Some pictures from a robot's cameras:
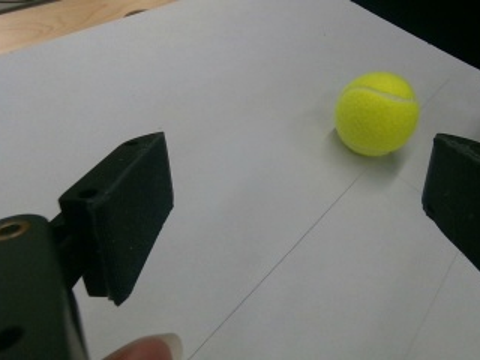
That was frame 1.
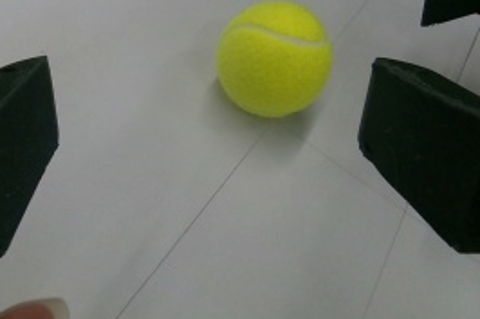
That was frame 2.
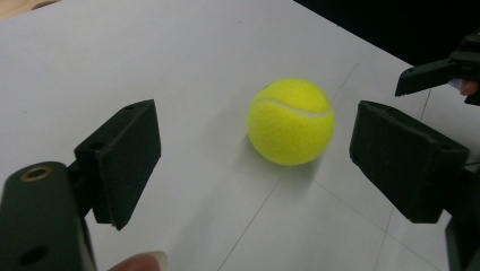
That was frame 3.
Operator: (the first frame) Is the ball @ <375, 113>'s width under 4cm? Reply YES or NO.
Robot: NO
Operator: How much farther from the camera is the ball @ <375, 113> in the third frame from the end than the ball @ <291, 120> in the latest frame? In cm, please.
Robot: 7.8
